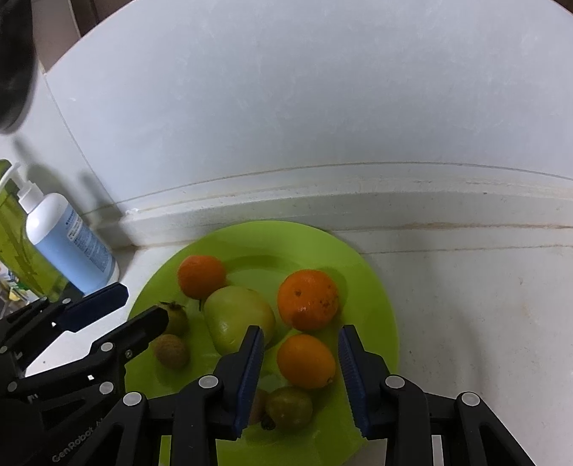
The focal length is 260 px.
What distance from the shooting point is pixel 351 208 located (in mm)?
228

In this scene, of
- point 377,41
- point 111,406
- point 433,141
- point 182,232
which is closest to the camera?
point 111,406

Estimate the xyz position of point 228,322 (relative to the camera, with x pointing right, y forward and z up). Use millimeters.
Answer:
(-36, 150, -54)

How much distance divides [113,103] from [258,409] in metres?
0.265

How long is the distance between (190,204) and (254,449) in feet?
0.724

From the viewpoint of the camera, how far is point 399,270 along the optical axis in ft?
0.670

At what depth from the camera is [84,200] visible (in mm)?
264

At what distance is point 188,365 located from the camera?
176mm

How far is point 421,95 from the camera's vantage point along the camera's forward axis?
156 millimetres

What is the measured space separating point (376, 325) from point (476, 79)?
200 millimetres

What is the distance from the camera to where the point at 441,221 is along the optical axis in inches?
8.71

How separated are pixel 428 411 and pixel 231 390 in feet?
0.202

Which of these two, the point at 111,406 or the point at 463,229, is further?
the point at 463,229

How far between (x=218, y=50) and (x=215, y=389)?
0.197 m

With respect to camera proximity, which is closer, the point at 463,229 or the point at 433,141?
the point at 433,141

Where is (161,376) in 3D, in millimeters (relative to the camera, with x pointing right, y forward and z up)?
(-102, 168, -111)

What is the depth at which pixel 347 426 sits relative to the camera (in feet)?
0.387

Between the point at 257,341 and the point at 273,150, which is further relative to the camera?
the point at 273,150

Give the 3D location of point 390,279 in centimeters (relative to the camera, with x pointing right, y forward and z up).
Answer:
(8.6, 20.0, -3.7)

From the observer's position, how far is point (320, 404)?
0.446ft

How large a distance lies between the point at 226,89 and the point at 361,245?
174 mm

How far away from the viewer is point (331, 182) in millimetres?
222

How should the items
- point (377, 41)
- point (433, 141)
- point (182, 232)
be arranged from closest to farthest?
1. point (377, 41)
2. point (433, 141)
3. point (182, 232)
